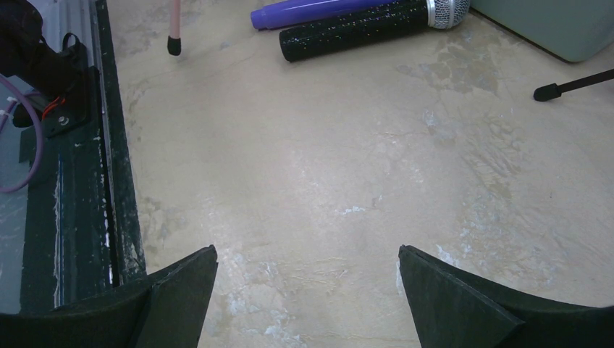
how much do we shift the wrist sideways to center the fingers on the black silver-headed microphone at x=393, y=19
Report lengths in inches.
4.1 in right, approximately.
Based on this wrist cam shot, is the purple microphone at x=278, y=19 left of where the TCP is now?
yes
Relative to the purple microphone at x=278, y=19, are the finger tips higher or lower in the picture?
In the picture, the finger tips appear lower than the purple microphone at x=278, y=19.
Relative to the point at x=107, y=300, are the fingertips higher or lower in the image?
In the image, the fingertips appear higher than the point at x=107, y=300.
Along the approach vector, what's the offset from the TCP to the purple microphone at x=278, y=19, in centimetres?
Something like 40.5 cm.
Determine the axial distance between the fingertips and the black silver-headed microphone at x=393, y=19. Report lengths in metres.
Close to 0.325 m.
